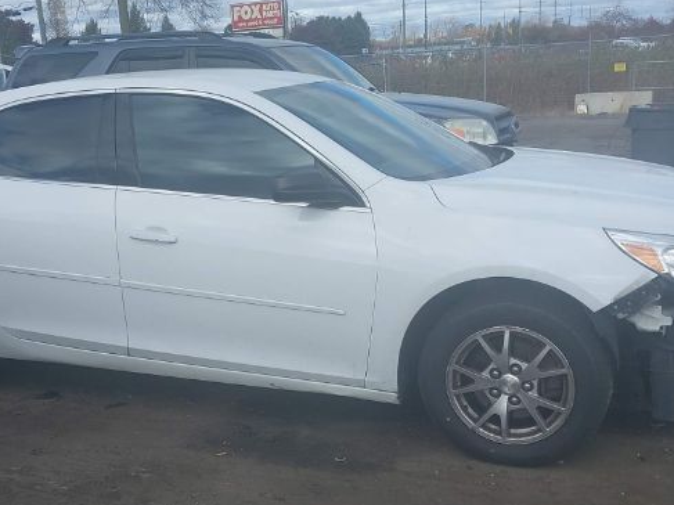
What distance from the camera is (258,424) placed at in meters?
5.24

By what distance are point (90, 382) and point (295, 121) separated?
81.2 inches

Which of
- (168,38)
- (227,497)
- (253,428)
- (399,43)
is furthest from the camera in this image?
(399,43)

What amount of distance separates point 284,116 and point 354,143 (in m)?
0.37

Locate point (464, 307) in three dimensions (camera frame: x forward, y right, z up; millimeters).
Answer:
(4641, 556, -245)

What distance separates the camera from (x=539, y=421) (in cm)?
459

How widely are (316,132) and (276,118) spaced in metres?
0.21

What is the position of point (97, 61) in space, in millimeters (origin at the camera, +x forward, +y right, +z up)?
(9464, -2182, 1742)

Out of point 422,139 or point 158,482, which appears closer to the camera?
point 158,482

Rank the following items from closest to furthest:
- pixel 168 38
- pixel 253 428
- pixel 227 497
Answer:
1. pixel 227 497
2. pixel 253 428
3. pixel 168 38

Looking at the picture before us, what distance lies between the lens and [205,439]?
504 cm

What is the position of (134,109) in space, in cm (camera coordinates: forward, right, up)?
(533, -104, 73)

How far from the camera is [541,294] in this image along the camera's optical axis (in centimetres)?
459

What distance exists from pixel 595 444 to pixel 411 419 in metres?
0.89

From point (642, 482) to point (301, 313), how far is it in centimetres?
165

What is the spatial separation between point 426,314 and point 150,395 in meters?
1.83

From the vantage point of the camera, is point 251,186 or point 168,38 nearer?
point 251,186

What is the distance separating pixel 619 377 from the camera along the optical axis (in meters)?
4.77

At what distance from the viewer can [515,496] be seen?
4.41 meters

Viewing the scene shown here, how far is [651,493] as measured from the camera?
14.5 ft

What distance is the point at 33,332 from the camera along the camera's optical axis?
5.40 metres

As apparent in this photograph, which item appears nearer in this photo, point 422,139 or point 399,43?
point 422,139

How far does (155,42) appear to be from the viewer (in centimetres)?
954
